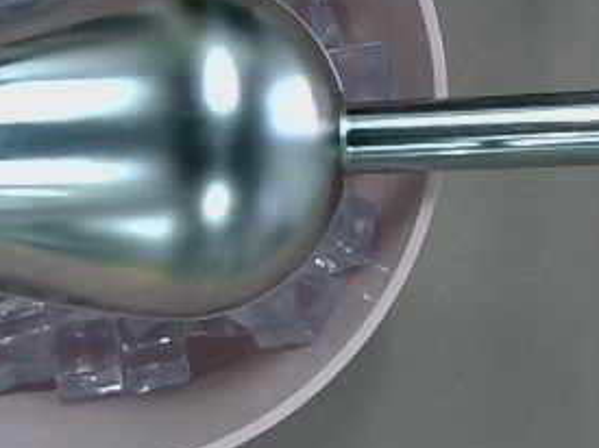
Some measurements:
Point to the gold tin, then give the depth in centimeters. This photo doesn't show any gold tin.
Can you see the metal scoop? Yes
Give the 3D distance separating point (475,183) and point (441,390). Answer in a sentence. The vector from point (475,183) to point (441,390) has a length of 7.6 centimetres.
